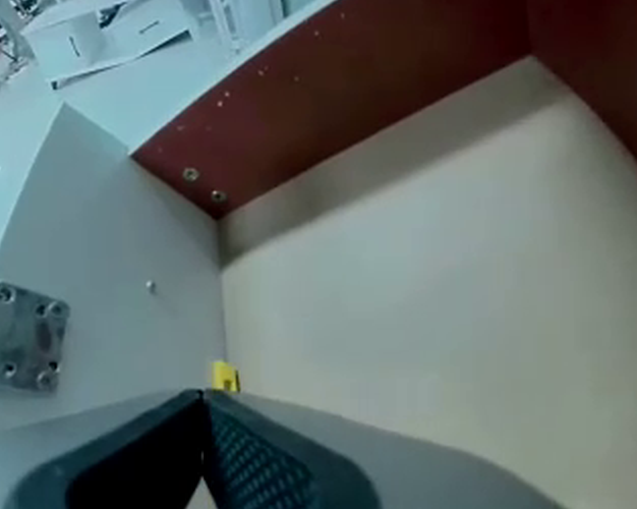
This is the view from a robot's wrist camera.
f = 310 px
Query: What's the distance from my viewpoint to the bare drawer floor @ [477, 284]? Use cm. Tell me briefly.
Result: The range from the camera to the bare drawer floor @ [477, 284] is 15.5 cm.
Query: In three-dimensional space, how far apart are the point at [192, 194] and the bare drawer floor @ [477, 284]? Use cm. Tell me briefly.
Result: The point at [192, 194] and the bare drawer floor @ [477, 284] are 18.8 cm apart.
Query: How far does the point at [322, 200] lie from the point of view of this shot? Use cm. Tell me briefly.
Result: From the viewpoint of this photo, the point at [322, 200] is 20.6 cm away.
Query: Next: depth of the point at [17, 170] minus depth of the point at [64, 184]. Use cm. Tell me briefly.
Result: Measured from the camera, the point at [17, 170] sits behind the point at [64, 184] by 79.1 cm.
